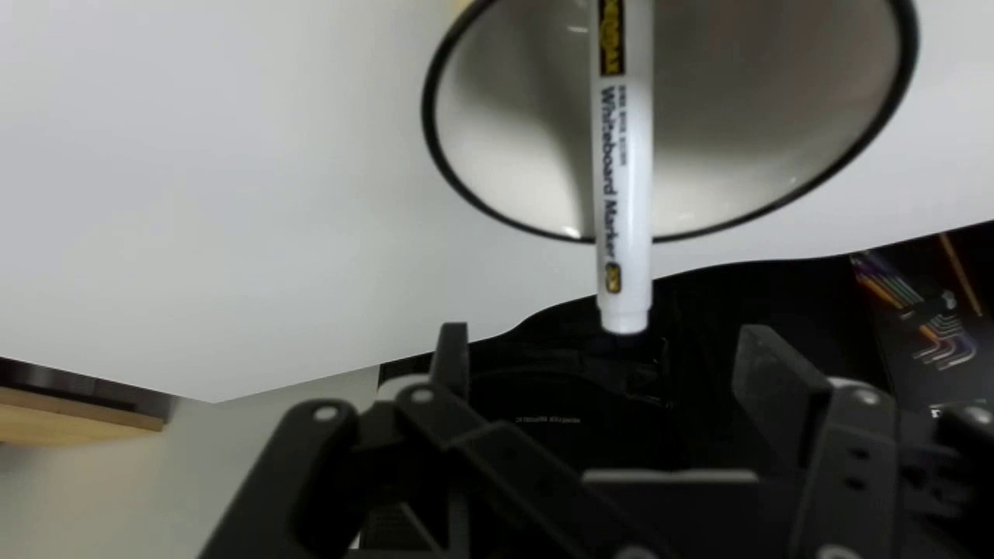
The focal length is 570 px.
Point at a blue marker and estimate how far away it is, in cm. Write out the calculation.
Location: (624, 178)
Edges: (592, 167), (653, 167)
Size in pixels = 653 - 592 = 61 px
Physical size ~ 1.4 cm
Distance = focal length * physical size / size in pixels = 570 * 1.4 / 61 = 13.1 cm
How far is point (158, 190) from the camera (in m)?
0.303
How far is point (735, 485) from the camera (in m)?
0.095
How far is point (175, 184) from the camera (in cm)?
29.7
